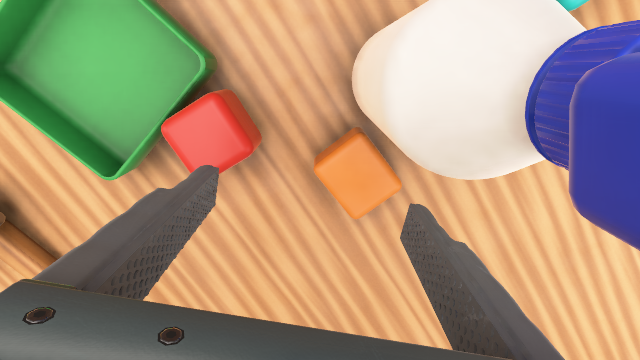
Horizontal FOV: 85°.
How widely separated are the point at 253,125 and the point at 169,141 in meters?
0.06

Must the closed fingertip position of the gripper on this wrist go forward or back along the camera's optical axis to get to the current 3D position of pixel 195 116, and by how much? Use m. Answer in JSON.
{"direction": "forward", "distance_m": 0.022}

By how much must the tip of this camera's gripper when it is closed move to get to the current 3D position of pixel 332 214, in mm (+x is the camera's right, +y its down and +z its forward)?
(15, 16, 97)

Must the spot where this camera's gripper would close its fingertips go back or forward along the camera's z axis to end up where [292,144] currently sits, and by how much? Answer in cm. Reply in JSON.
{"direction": "forward", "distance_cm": 7.8}

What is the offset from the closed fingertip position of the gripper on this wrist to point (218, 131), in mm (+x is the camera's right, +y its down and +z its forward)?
(-63, -46, 25)

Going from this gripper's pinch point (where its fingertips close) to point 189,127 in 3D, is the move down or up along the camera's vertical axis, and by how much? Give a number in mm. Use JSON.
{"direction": "up", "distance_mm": 49}

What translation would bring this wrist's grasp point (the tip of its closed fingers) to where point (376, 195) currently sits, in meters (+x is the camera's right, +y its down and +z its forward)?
(0.047, -0.003, 0.056)

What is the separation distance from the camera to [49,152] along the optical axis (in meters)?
0.29

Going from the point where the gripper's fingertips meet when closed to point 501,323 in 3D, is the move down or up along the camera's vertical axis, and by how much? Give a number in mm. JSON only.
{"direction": "down", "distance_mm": 31}

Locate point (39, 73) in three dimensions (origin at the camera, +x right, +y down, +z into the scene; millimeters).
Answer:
(-213, -81, 266)

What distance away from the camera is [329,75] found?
0.27 m

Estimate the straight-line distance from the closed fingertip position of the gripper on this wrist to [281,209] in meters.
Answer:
0.10

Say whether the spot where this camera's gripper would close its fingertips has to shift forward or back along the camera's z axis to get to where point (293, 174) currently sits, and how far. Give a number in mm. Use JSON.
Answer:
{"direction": "forward", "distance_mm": 86}

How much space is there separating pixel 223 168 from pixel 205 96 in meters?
0.05

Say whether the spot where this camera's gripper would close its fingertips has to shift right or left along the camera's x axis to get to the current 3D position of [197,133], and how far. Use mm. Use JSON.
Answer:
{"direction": "left", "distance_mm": 77}

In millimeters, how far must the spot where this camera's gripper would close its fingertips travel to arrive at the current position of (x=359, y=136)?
71

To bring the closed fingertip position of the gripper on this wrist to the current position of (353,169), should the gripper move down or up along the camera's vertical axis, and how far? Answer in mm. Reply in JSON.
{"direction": "up", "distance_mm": 22}

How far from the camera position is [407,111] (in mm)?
126

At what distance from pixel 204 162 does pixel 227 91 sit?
0.06 m

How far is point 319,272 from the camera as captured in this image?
0.32 metres
